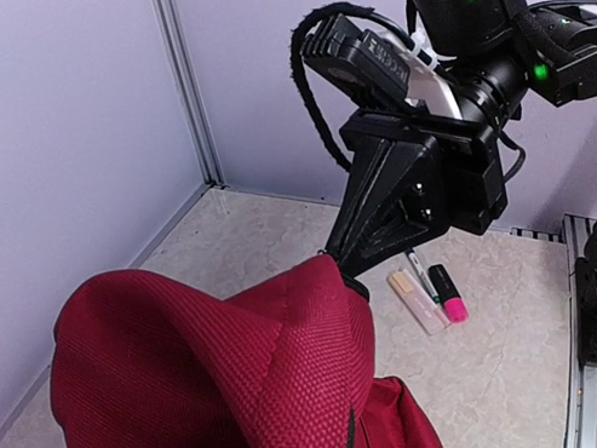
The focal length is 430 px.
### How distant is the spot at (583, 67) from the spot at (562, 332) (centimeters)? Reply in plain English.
Around 40.5 centimeters.

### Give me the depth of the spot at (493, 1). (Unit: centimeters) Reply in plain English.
It's about 22.4 centimeters away.

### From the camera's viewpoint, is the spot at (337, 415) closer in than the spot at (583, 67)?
Yep

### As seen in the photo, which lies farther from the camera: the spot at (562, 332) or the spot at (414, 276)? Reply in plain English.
The spot at (414, 276) is more distant.

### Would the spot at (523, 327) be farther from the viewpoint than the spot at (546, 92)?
Yep

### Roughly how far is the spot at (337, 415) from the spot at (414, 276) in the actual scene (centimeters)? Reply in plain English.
It comes to 56.7 centimeters.

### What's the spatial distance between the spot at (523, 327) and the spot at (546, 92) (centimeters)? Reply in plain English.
Looks like 37.2 centimeters.

